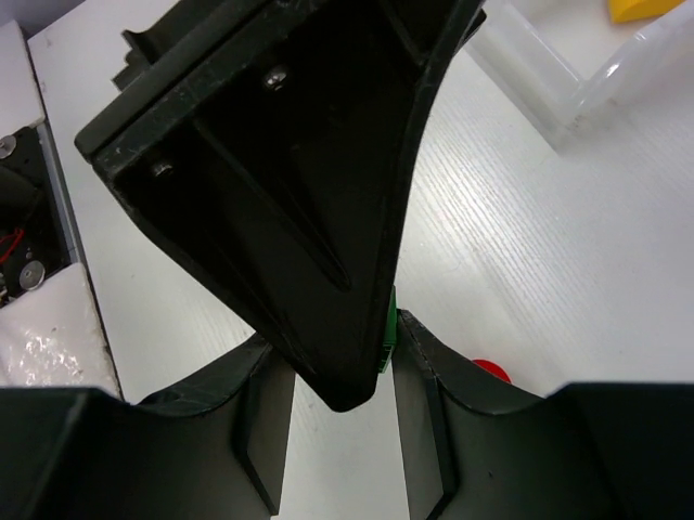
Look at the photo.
[INFO] distance from camera to the point at [414, 86] (inches): 3
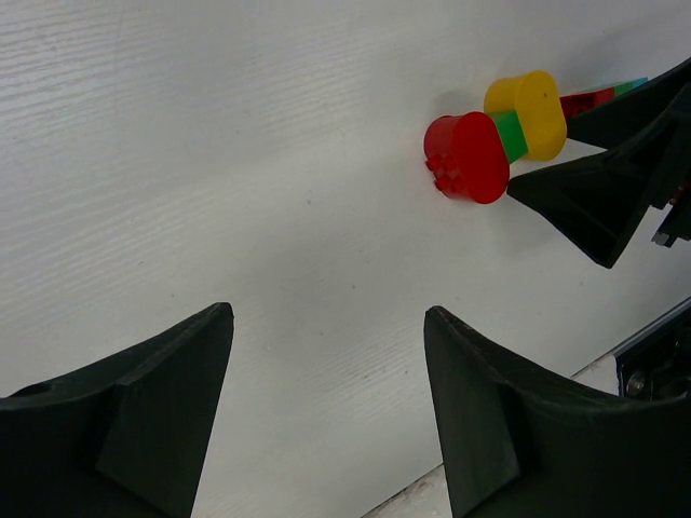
[INFO] distance from camera to the point at [392, 311] (inches): 12
